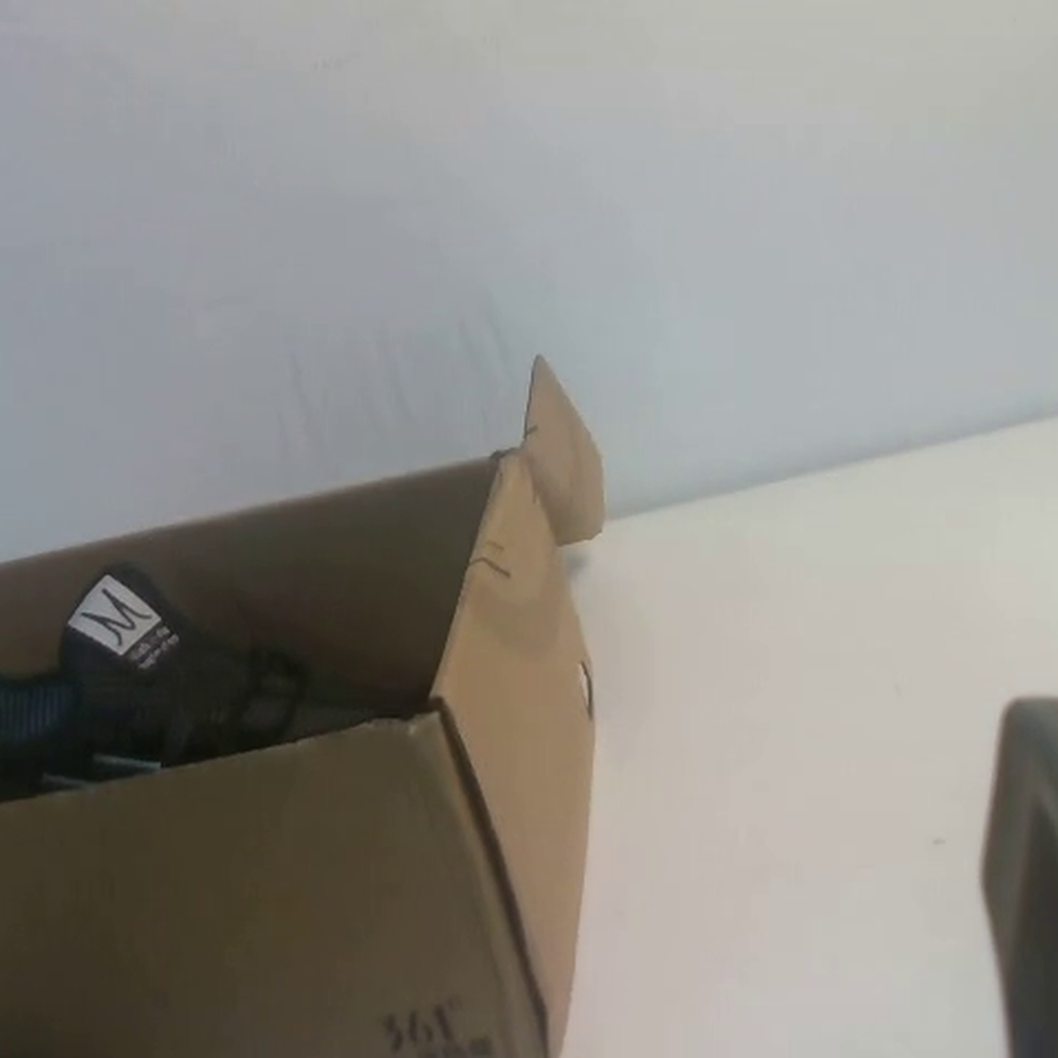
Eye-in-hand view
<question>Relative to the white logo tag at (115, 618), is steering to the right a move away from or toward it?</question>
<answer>away from</answer>
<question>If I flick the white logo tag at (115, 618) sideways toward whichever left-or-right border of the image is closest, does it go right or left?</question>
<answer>left</answer>
